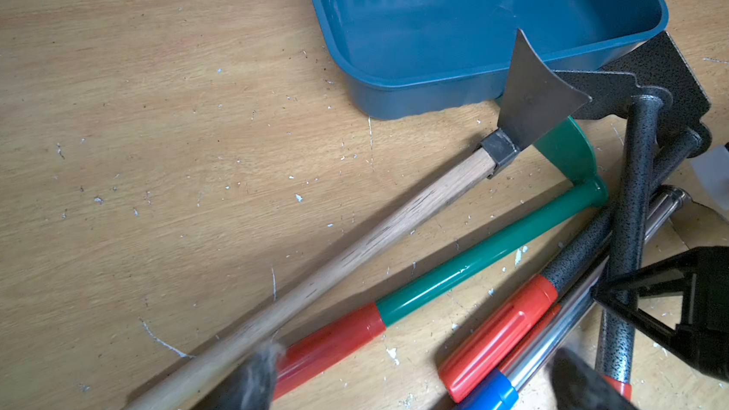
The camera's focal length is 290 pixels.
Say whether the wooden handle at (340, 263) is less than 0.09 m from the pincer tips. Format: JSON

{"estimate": false}

